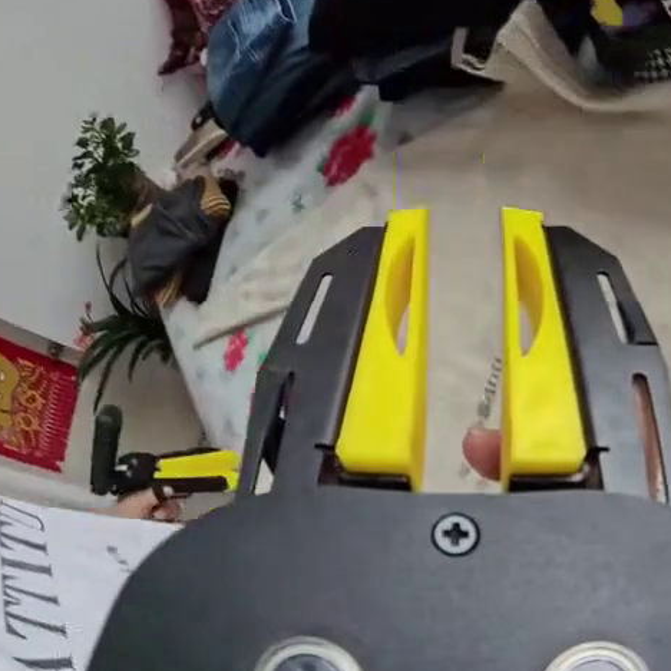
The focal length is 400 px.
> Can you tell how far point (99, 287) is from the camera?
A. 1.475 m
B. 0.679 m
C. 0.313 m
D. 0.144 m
A.
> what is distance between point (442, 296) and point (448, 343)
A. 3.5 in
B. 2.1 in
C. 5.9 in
B.
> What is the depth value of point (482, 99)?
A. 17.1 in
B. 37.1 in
A.
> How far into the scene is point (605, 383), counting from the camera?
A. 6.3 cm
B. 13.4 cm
A.
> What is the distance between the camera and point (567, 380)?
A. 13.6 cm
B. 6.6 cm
B.
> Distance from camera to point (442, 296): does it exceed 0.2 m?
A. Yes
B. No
A.
